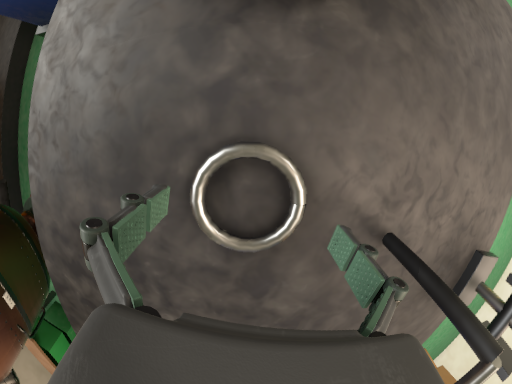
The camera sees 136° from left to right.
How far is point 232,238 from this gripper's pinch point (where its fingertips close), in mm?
59

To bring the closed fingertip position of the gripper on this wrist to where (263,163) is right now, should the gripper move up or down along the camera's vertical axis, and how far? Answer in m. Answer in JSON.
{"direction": "up", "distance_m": 0.050}

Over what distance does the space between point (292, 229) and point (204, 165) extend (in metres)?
0.10

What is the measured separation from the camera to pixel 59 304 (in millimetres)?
1397

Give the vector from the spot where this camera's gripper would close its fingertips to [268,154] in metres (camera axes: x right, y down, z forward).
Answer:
(0.013, -0.055, 0.019)

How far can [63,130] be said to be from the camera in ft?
0.61

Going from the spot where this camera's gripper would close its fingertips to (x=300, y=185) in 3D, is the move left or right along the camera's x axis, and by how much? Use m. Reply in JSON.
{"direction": "right", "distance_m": 0.043}

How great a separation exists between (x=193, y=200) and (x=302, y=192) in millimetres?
104

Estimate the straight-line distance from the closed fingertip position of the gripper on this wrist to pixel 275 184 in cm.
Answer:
5.7

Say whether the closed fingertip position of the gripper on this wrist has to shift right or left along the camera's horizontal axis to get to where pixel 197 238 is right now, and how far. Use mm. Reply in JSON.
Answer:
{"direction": "left", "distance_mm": 63}

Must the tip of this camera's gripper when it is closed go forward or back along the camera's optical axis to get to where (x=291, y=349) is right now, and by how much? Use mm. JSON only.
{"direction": "back", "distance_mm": 131}

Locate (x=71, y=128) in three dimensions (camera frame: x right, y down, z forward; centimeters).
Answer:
(-22.3, -7.7, 18.6)

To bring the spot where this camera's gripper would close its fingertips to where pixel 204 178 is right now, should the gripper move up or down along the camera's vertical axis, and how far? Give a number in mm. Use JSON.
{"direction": "up", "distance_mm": 35}

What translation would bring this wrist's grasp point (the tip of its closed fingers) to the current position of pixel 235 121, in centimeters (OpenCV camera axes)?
(-1.7, -8.8, 2.4)

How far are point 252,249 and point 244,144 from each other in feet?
0.35

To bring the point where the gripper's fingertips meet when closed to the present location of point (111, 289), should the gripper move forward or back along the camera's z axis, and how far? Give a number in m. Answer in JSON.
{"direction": "back", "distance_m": 0.107}

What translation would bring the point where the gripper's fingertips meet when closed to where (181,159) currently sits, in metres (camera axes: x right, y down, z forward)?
(-0.072, -0.055, 0.034)

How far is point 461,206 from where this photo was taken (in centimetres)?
22.8

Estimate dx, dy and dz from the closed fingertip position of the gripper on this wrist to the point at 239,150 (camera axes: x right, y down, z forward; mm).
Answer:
(-12, -59, 17)

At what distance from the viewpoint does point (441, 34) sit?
15.2 cm
